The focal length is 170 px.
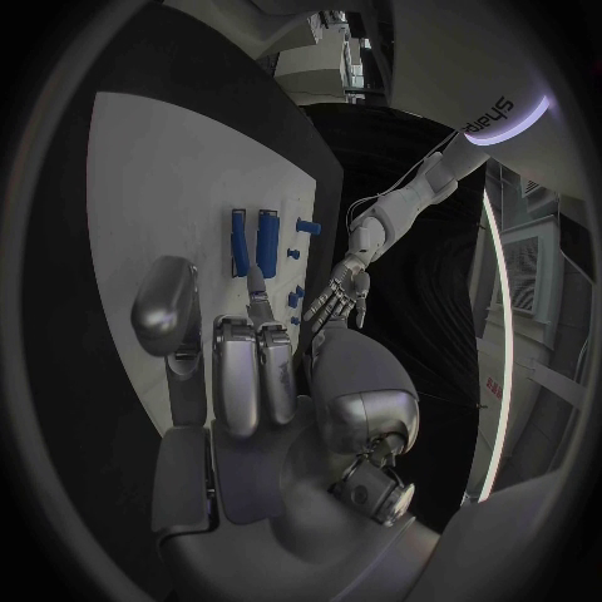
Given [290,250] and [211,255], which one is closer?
[211,255]

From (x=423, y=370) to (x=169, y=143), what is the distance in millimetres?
1227

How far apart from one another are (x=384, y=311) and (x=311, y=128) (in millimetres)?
893

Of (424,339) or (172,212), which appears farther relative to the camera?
(424,339)

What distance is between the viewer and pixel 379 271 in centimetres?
94.8

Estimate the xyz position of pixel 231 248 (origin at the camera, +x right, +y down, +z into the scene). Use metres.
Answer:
(-0.064, -0.041, 0.158)

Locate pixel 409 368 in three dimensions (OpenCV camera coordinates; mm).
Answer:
(692, 332, 870)

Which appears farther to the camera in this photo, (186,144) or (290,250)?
(290,250)

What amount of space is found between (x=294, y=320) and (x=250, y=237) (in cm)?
20.2

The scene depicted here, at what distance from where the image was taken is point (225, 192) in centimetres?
13.8

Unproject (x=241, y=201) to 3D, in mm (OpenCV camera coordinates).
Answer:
(-57, -83, 161)

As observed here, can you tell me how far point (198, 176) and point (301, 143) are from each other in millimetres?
215

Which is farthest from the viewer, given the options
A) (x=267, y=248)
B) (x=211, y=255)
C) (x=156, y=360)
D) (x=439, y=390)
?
(x=439, y=390)

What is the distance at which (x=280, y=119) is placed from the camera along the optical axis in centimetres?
18.0

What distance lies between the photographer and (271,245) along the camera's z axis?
18.6 centimetres

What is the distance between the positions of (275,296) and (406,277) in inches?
36.78

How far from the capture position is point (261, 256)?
0.612 feet

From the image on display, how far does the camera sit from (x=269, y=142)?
0.175 meters

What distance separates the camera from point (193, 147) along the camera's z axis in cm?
9.6

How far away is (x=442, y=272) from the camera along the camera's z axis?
0.814m

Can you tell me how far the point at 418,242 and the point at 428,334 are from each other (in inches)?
18.04

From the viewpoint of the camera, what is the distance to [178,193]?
9.8 cm

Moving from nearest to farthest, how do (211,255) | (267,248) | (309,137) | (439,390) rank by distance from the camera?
(211,255) < (267,248) < (309,137) < (439,390)
